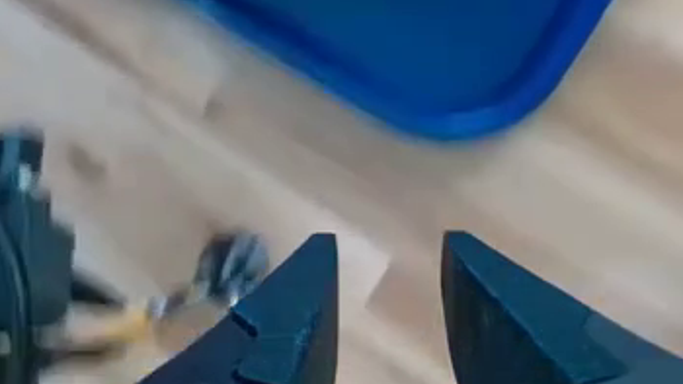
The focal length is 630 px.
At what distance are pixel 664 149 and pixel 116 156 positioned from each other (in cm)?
31.8

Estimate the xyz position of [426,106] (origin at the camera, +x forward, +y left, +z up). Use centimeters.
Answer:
(33.7, -4.5, 4.6)

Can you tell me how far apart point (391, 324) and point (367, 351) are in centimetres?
2.1

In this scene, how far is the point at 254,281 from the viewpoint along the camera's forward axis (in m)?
0.378

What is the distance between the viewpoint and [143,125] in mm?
396

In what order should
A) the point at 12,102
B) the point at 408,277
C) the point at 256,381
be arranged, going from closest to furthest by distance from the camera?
1. the point at 256,381
2. the point at 408,277
3. the point at 12,102

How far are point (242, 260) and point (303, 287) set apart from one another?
0.303 metres

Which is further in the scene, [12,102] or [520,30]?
[12,102]

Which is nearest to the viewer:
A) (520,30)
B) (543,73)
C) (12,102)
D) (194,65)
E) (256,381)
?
(256,381)

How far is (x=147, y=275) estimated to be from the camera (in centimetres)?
40.2

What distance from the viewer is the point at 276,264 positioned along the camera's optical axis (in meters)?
0.375

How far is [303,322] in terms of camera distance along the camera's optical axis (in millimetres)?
72

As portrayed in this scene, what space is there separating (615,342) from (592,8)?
0.263 metres

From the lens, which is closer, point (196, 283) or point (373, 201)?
point (373, 201)

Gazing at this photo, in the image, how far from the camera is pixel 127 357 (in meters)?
0.410

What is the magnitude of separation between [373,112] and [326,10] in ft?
0.230

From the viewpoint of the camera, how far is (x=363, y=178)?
0.354 m

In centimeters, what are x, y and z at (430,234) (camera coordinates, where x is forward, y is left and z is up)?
(34.5, -4.8, -2.3)

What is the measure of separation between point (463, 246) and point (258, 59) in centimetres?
29.2

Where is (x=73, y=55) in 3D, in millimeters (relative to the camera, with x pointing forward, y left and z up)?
(410, 178, 91)

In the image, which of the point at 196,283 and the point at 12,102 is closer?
the point at 196,283

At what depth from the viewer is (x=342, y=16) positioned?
35.0 cm

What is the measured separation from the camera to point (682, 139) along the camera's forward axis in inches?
11.95
